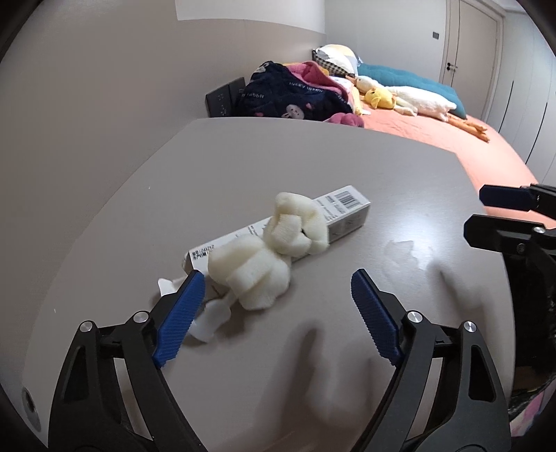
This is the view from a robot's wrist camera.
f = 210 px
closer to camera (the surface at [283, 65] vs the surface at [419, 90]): the surface at [283, 65]
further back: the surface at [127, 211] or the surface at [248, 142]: the surface at [248, 142]
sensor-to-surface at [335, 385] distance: 3.9 in
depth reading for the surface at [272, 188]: 8.4 in
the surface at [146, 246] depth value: 6.9 in
